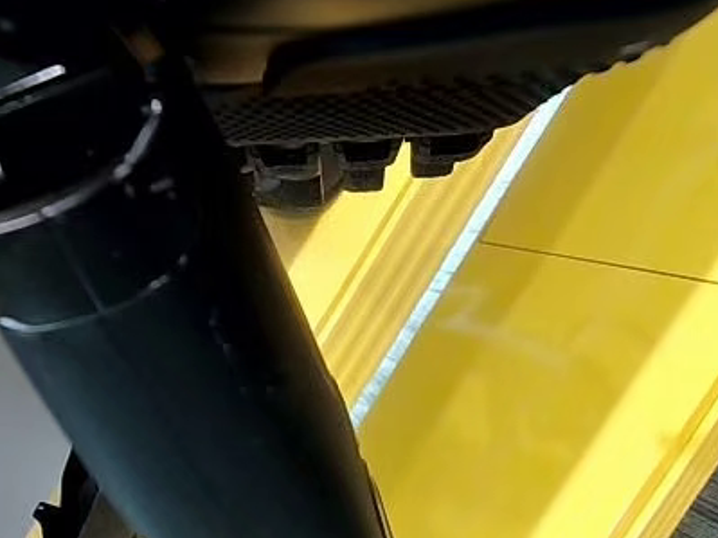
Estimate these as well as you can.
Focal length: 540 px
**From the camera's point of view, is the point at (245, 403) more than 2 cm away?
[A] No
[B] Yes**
[B] Yes

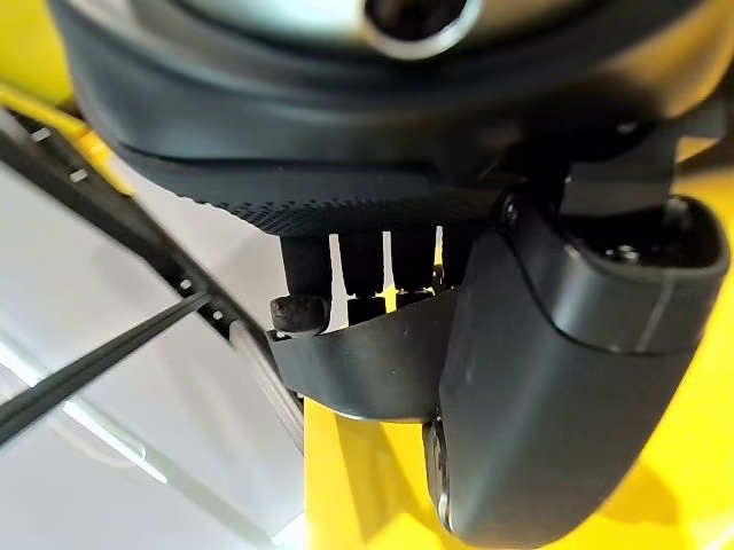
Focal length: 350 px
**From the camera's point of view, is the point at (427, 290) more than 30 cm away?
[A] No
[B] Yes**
[A] No

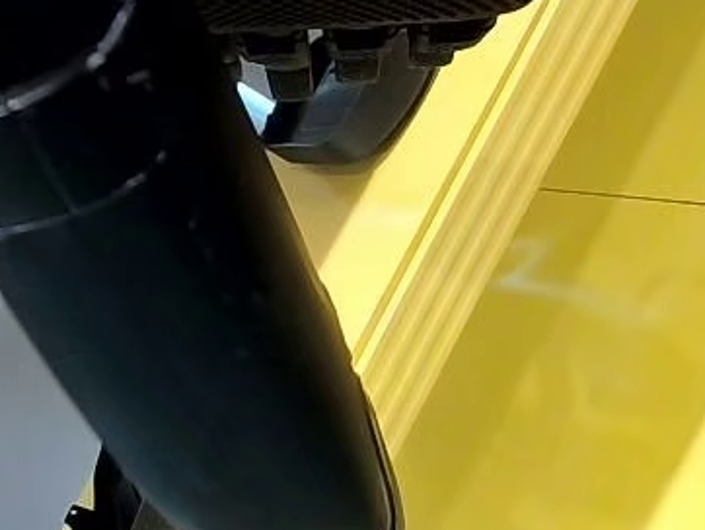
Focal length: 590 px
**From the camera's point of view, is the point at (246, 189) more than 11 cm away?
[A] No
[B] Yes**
[A] No

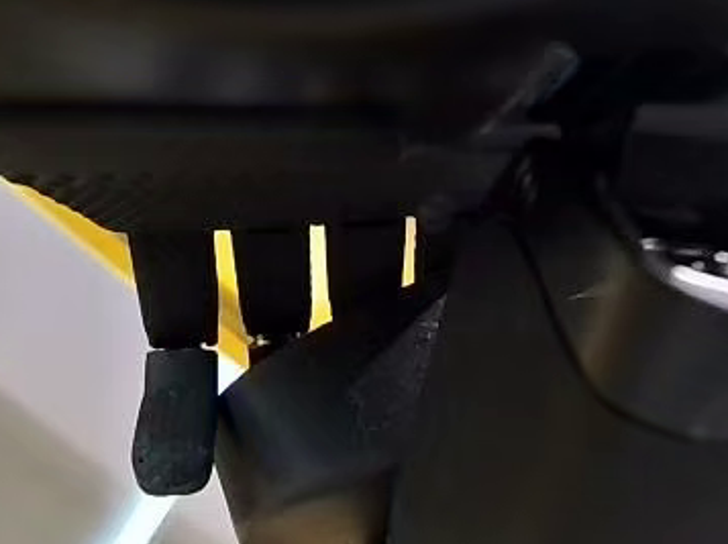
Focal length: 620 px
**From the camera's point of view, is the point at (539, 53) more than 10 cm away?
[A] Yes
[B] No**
[B] No

